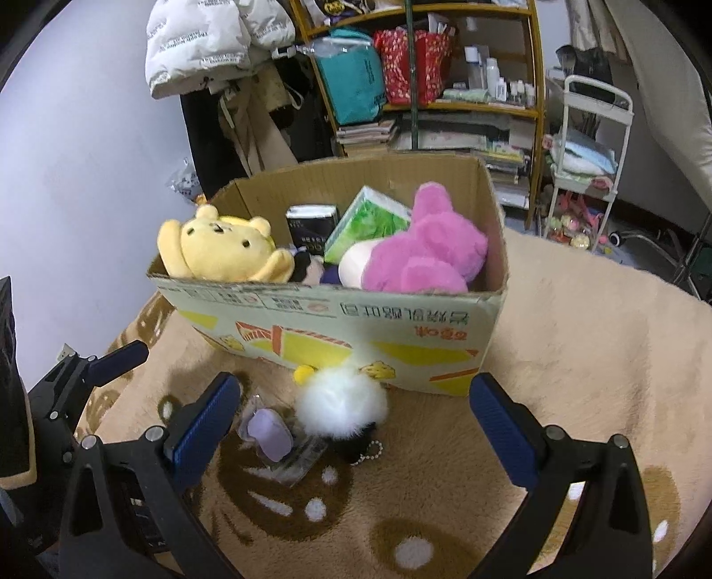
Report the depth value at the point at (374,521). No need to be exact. About 14 centimetres from the camera.
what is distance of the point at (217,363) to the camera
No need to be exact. It's about 24 centimetres away.
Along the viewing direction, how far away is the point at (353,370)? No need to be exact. Maybe 17 centimetres.
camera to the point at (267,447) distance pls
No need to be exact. It's about 18 centimetres away.
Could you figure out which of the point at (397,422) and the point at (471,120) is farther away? The point at (471,120) is more distant.
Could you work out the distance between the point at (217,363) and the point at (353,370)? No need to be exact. Roughly 15 centimetres in a straight line.
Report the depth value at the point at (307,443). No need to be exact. It's roughly 18 centimetres from the lens.
